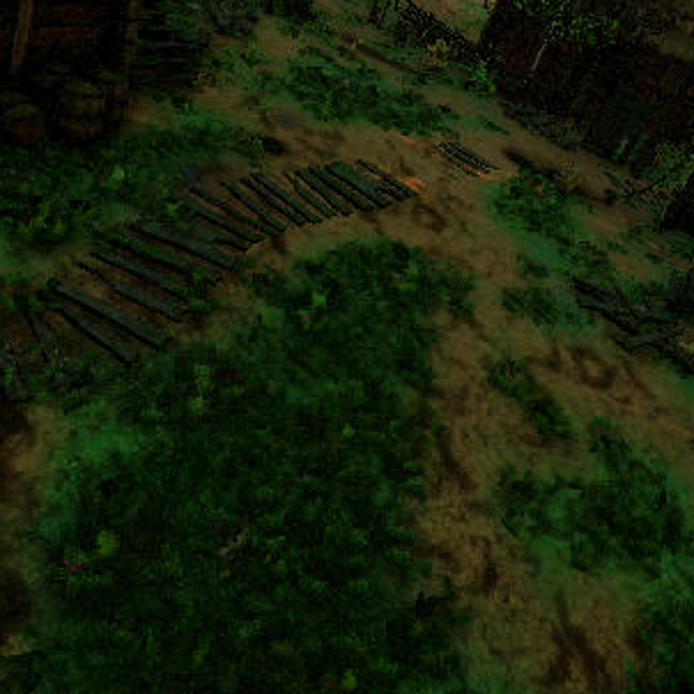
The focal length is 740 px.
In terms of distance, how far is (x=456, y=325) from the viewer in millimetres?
11032

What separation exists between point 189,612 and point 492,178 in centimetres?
1190

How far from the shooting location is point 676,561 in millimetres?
9256

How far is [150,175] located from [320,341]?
4.20 m

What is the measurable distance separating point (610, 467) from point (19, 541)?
23.0ft

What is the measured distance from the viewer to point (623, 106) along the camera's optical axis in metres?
20.3

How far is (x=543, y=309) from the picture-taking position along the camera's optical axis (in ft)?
39.9

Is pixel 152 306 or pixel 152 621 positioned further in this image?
pixel 152 306

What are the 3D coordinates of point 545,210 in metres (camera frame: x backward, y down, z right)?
(-15.18, -2.95, 4.28)

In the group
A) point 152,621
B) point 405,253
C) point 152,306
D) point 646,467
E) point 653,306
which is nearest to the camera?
point 152,621

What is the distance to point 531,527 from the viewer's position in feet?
28.8

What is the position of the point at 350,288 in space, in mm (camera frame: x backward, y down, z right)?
(-10778, -901, 80)

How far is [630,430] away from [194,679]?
6.96 meters

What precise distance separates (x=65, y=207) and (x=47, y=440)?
13.0ft

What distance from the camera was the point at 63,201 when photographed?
398 inches

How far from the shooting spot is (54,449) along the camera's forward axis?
7334 millimetres

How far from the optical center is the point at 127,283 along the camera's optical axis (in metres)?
9.29

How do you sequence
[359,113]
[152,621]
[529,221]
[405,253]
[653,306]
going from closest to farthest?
[152,621]
[405,253]
[653,306]
[529,221]
[359,113]

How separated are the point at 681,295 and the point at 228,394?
1005cm

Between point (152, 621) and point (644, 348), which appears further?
point (644, 348)

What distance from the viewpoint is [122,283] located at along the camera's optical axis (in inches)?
365

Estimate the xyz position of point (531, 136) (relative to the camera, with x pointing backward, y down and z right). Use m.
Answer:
(-20.19, -6.10, 5.37)

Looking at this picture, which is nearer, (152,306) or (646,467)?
(152,306)
